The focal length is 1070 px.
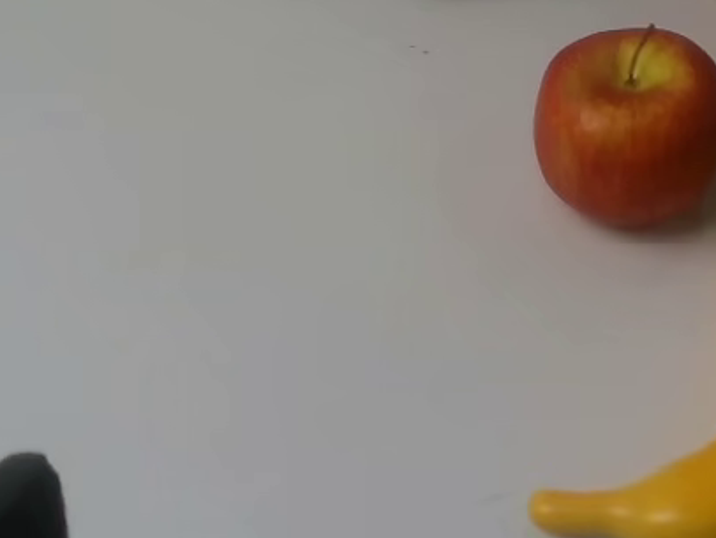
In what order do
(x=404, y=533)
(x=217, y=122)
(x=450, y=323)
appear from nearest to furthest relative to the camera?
(x=404, y=533) → (x=450, y=323) → (x=217, y=122)

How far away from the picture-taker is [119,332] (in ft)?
1.437

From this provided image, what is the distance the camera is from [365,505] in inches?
15.39

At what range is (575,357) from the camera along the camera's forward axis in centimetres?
42.3

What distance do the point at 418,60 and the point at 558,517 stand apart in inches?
9.56

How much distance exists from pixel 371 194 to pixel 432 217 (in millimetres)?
30

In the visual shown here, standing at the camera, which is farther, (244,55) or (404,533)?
(244,55)

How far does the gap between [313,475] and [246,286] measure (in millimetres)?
90

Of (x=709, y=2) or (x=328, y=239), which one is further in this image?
(x=709, y=2)

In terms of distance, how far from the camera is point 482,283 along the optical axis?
1.458ft

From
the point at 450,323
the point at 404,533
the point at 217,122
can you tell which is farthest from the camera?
the point at 217,122

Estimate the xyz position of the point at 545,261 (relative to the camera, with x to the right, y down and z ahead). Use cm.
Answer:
(7.9, -0.3, 45.0)

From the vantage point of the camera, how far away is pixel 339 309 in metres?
0.440

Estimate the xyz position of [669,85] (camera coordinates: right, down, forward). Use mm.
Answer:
(122, -72, 417)

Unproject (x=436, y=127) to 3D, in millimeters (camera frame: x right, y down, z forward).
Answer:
(37, -66, 496)

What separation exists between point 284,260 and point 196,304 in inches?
1.63

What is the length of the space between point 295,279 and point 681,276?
16.0 centimetres

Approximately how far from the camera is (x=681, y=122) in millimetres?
411

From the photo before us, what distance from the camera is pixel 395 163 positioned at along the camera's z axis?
0.484 m

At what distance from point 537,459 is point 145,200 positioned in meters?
0.206

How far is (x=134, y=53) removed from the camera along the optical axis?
53.3cm

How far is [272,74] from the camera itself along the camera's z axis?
1.708 ft
